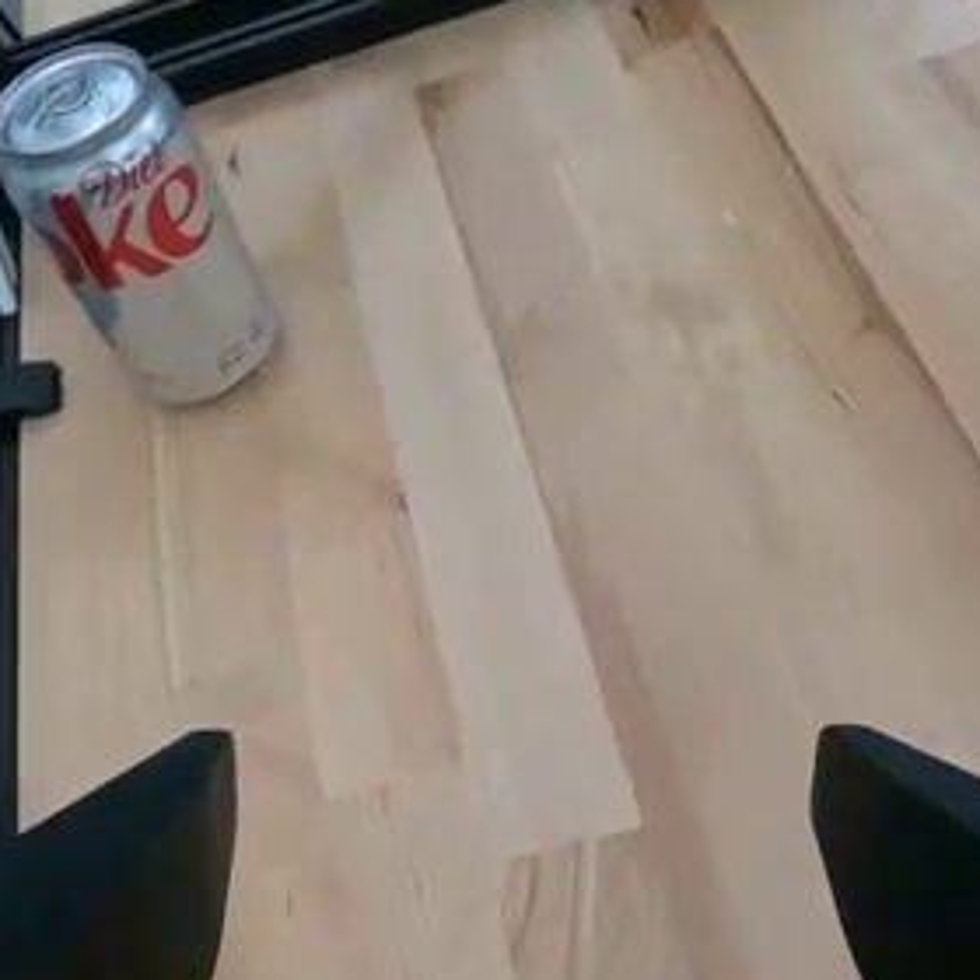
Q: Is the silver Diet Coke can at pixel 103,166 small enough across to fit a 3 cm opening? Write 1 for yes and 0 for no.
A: 0
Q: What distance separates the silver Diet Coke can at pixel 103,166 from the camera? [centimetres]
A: That's 36.1 cm.
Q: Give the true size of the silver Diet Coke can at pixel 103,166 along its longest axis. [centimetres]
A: close to 12.7 cm
